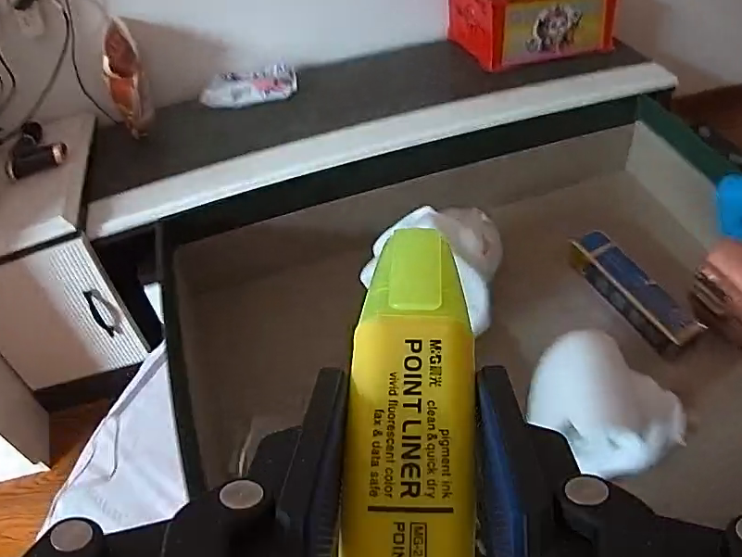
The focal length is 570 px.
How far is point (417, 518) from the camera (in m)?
0.09
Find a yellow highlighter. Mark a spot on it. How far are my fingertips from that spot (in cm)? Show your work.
Where the fingertips would meet: pixel (405, 386), depth ≈ 13.1 cm
Yellow highlighter: pixel (407, 533), depth ≈ 8.9 cm
Forward = object depth − fingertip depth = 8.9 − 13.1 = -4.2 cm
Right of the fingertips ≈ 0.0 cm
Down from the fingertips ≈ 1.6 cm
Straight-line distance = √(forward² + right² + down²) = √((-4.2)² + 0.0² + 1.6²) = 4.5 cm
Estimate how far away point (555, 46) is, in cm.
111.8
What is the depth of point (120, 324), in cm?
93.7
